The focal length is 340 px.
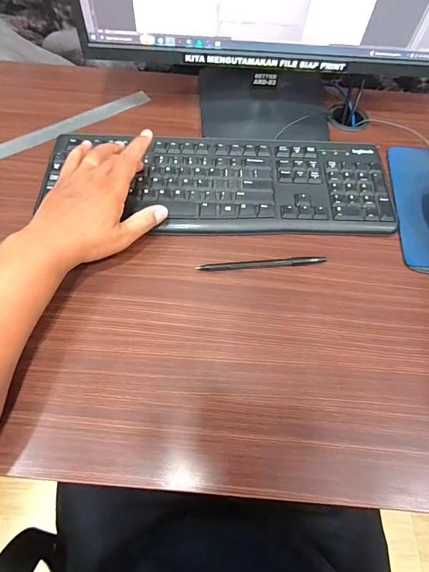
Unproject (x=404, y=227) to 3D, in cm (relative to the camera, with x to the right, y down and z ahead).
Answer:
(23.8, -7.4, 42.3)

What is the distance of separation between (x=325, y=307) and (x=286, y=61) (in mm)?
335

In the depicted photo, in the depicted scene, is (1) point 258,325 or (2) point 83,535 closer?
(1) point 258,325

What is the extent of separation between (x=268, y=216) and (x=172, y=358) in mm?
204

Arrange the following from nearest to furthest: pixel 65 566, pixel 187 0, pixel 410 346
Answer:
pixel 410 346
pixel 187 0
pixel 65 566

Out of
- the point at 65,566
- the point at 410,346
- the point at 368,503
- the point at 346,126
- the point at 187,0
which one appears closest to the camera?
the point at 368,503

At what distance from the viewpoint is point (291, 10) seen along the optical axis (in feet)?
1.328

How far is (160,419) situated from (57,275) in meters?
0.169

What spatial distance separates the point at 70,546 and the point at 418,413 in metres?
0.470

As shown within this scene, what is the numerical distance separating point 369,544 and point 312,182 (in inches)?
20.53

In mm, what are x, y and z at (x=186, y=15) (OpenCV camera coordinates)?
(-34, -329, 411)

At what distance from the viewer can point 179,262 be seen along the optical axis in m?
0.391

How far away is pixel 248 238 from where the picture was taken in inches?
16.04

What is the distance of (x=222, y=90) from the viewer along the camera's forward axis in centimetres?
53.3

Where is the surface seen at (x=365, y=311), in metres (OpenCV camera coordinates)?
(0.166, 0.028, 0.372)

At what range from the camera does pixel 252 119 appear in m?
0.503

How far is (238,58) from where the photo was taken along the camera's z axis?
450 mm

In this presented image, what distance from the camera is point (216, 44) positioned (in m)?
0.435

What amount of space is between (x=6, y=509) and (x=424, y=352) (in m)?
1.131

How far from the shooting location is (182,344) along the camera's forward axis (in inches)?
13.62

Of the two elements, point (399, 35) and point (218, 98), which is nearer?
point (399, 35)

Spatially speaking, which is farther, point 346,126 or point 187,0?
point 346,126

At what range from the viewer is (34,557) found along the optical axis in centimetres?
42.1
